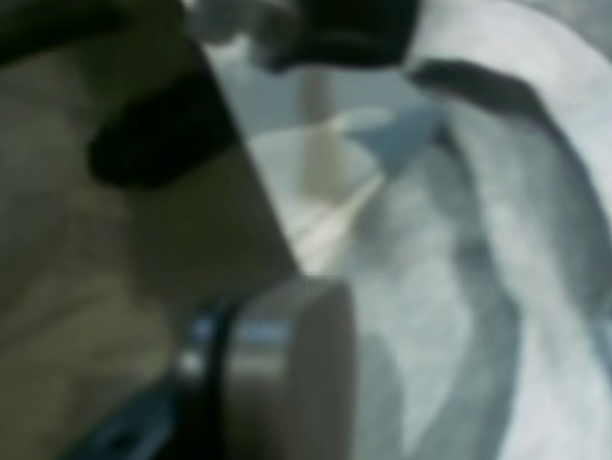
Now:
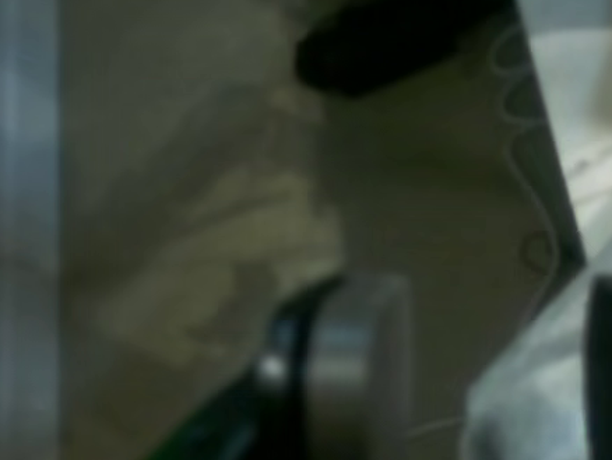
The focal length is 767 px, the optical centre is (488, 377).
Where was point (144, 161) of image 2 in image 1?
out of view
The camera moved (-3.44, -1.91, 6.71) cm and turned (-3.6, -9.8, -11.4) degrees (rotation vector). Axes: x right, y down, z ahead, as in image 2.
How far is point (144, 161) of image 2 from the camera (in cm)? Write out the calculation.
In image 1: out of view, so can't triangulate
Depth ≈ 131.5 cm
